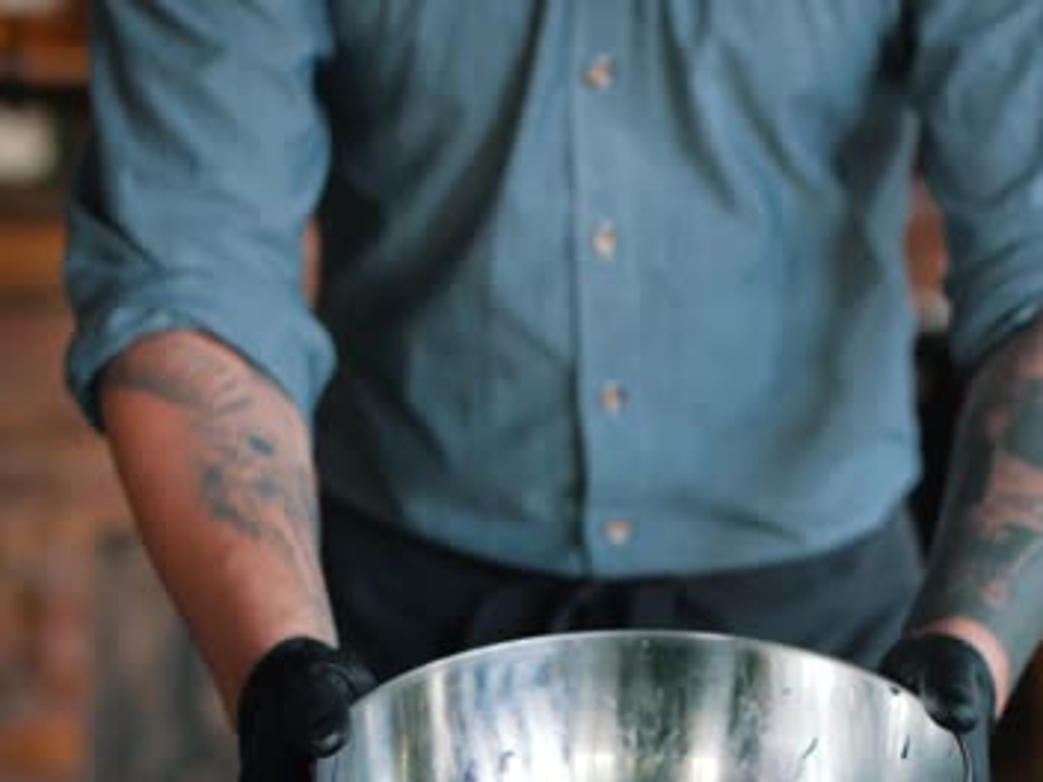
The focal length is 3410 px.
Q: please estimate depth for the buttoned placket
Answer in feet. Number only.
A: 7.1
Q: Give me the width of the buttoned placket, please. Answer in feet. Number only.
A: 0.1
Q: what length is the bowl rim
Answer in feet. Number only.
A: 0.9
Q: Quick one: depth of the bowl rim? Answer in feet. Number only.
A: 5.6
